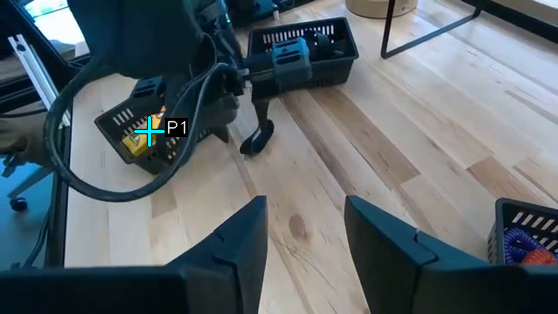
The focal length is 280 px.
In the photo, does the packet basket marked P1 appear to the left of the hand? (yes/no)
yes
